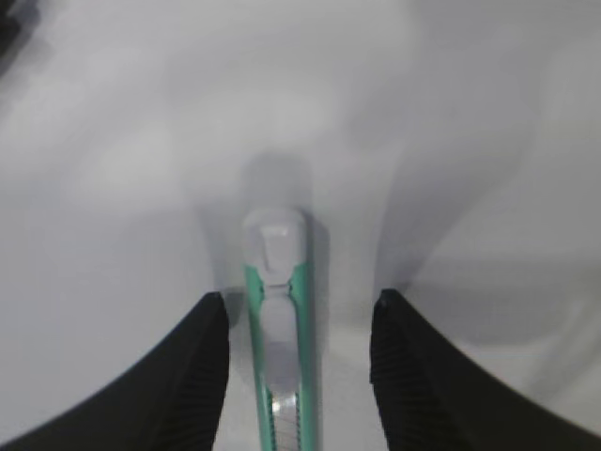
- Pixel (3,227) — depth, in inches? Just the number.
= 4.6
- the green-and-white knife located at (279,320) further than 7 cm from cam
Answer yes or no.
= Yes
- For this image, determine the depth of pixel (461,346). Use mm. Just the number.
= 130
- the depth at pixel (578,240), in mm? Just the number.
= 123
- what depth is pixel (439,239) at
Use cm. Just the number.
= 12.2
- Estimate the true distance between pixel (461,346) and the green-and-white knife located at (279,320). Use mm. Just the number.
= 55
